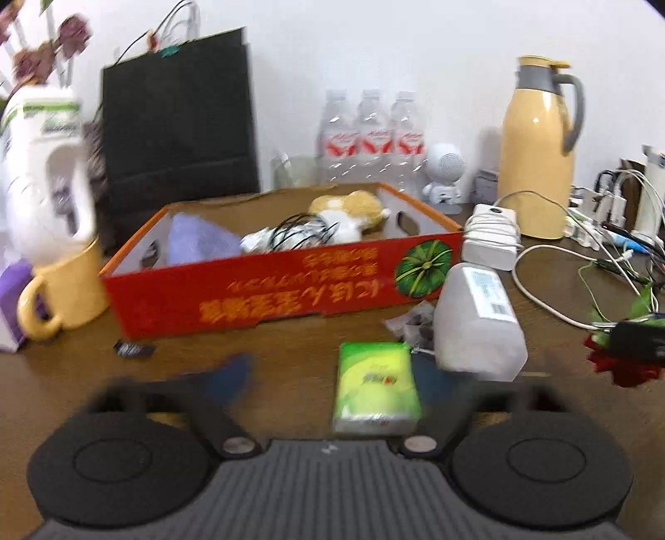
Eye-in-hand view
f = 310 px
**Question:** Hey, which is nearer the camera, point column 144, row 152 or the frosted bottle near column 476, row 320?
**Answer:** frosted bottle near column 476, row 320

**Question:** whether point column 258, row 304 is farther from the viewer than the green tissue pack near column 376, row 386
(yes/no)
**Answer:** yes

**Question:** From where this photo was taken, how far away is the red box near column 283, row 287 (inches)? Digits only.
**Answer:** 9.9

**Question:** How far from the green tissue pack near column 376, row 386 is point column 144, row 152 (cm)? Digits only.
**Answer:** 45.7

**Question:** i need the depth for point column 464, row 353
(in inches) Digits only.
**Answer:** 6.1

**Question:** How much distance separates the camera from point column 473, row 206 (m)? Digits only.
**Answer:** 0.601

